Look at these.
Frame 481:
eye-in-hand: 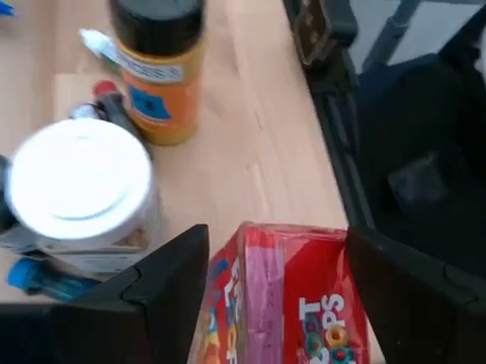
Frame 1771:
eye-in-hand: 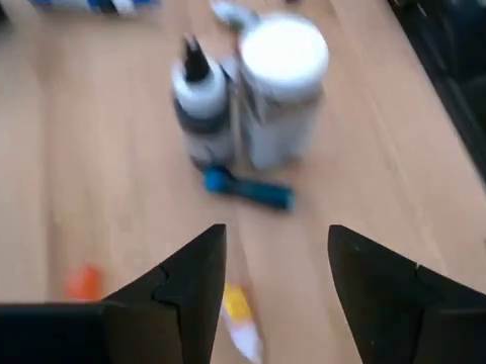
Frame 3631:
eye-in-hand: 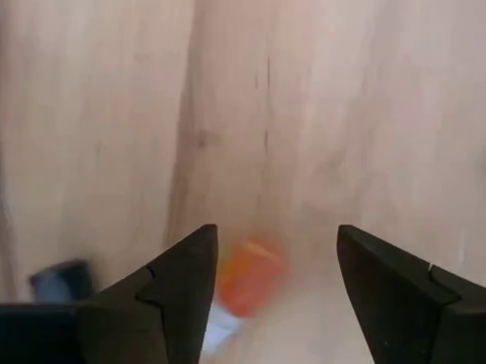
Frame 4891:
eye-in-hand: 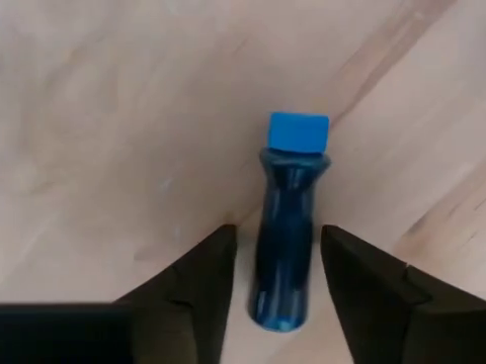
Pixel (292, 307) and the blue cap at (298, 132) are 0.050 metres apart.
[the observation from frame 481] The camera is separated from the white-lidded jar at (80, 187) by 0.116 metres.
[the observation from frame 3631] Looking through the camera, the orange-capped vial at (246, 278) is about 0.125 metres away.
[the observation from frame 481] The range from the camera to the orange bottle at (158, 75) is 0.169 metres.
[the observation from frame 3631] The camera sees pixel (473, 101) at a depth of 0.122 metres.
